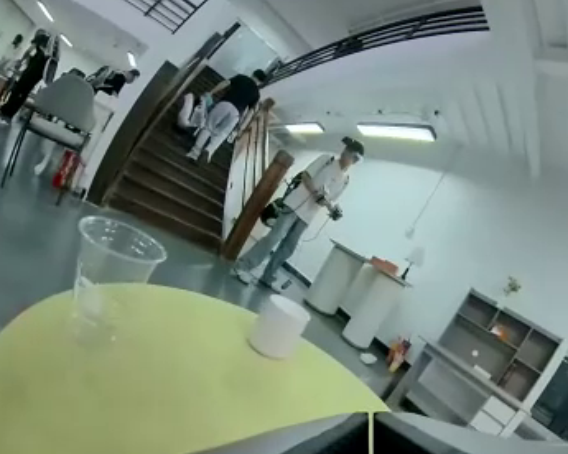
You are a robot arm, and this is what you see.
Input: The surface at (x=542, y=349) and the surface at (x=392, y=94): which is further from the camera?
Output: The surface at (x=392, y=94)
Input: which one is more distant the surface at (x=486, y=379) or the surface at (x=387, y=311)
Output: The surface at (x=387, y=311)
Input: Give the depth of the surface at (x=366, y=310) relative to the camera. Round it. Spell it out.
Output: Seven feet
